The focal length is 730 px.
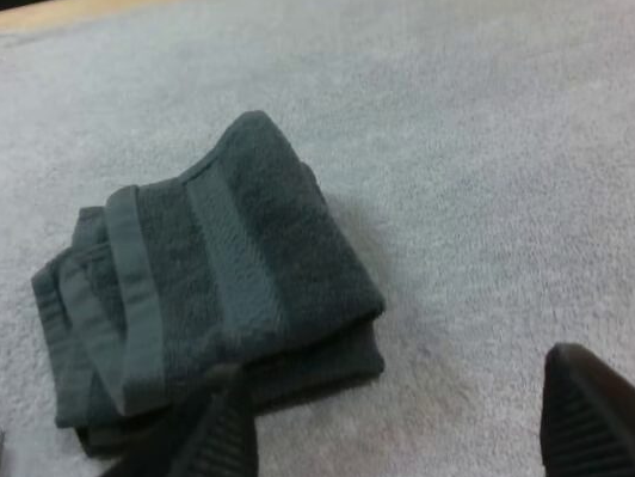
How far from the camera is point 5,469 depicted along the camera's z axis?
0.344m

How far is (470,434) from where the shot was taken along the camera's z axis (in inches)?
12.58

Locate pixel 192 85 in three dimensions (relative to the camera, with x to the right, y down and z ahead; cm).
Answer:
(-9.1, -11.2, 53.8)

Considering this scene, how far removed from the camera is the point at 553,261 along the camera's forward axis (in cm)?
37.9

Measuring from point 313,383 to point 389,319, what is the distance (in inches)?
2.18

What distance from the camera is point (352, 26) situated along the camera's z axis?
0.562 m

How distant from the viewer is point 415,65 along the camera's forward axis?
517 millimetres

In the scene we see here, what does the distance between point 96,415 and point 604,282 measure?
0.253 meters

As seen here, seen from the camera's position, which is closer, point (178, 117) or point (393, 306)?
point (393, 306)

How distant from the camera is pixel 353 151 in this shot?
463 mm

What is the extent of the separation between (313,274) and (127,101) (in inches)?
10.59

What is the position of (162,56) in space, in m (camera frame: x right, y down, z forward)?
(-0.119, -0.140, 0.570)

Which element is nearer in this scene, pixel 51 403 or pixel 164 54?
pixel 51 403

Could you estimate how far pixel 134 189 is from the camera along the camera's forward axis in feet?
1.350

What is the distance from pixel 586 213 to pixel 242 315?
0.659ft

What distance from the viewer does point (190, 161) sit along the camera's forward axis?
18.86 inches

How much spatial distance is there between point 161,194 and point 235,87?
0.493 ft

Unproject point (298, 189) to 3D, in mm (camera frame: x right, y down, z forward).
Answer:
(-9, -25, 368)

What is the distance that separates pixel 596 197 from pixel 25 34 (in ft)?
1.578

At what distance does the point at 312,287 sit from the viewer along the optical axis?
331mm
